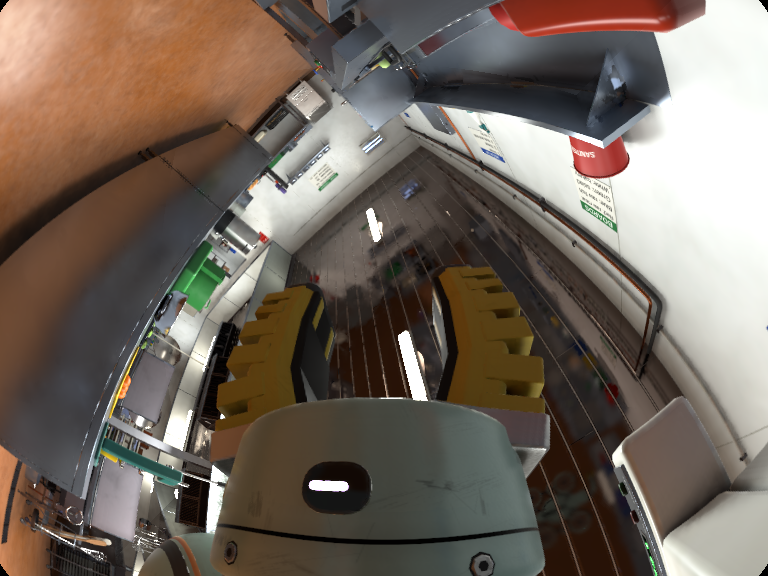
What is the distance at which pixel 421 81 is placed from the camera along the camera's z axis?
2111 mm

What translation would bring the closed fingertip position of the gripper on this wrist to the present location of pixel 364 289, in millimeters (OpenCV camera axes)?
(-265, 8, 3776)

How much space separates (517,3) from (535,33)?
27 millimetres

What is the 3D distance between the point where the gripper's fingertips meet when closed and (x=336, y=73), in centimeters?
82.0

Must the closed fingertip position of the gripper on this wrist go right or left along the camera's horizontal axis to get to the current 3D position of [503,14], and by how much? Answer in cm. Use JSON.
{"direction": "right", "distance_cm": 9.6}

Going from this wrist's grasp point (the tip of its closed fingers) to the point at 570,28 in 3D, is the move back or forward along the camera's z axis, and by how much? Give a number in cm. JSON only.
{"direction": "back", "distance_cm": 2.4}

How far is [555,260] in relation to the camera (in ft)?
7.116

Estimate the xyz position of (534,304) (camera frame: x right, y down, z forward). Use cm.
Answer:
(122.4, 13.4, 209.7)

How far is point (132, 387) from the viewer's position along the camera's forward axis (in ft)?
9.473

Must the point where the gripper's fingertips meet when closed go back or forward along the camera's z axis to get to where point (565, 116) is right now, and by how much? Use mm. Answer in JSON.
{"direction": "forward", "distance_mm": 541}

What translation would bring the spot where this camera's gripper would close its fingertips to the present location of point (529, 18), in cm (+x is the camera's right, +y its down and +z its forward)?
(10.0, -19.6, -0.5)

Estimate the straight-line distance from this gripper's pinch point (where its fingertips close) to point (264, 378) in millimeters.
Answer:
56

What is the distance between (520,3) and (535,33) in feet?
0.088

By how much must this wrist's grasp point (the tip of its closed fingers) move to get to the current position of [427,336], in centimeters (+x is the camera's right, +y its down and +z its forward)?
(41.7, 45.0, 255.7)

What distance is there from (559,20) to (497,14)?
0.078 meters

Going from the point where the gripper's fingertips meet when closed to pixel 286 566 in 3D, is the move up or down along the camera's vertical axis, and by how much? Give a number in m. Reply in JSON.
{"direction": "down", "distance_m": 0.021}

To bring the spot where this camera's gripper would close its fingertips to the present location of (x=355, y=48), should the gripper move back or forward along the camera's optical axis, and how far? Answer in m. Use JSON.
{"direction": "forward", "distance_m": 0.203}

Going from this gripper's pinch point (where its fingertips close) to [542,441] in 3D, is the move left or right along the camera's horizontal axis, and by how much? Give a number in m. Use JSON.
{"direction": "right", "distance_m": 0.033}

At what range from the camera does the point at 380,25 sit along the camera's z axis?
23.0 cm

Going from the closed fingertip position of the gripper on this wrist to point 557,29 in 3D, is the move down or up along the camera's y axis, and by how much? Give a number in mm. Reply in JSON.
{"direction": "up", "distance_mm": 178}
